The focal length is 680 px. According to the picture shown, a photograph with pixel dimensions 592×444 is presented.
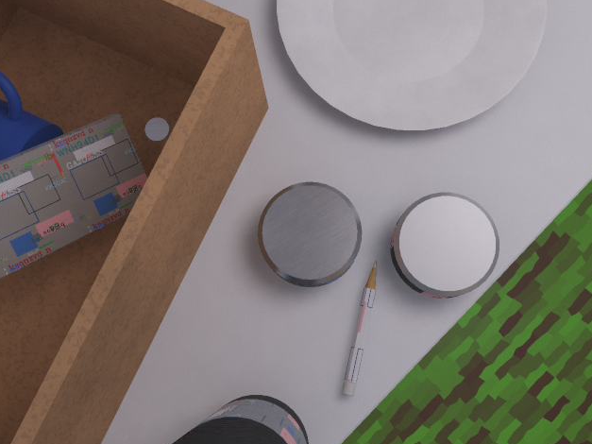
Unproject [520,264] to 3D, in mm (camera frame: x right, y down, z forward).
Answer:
(406, 76, 1221)

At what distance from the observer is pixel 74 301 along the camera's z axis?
0.577 m

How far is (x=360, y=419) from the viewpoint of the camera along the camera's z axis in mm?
555

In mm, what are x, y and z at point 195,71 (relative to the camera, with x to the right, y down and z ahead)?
(-82, -123, 557)

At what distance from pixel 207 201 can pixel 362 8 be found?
229 mm

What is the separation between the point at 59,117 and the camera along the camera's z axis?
0.605 meters

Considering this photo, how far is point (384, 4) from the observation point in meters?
0.610

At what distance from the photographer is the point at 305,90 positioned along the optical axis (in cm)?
60.4

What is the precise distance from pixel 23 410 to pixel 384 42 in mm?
443

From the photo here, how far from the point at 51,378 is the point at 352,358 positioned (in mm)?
246

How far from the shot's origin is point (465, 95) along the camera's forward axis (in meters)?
0.583

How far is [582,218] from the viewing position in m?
1.231

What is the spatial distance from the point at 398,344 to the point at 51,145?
32.0 centimetres

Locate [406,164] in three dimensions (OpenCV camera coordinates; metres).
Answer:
(0.096, -0.050, 0.589)

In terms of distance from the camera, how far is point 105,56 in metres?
0.613

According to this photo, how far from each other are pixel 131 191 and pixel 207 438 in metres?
0.276

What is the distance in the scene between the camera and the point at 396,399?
119.0 centimetres
